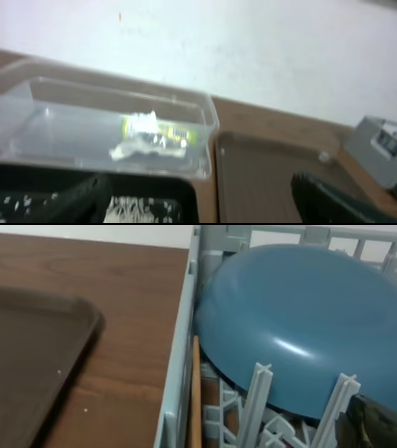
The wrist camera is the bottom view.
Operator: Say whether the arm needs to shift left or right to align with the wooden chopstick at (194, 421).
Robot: right
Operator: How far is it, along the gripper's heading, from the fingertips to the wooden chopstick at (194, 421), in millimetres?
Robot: about 120 millimeters
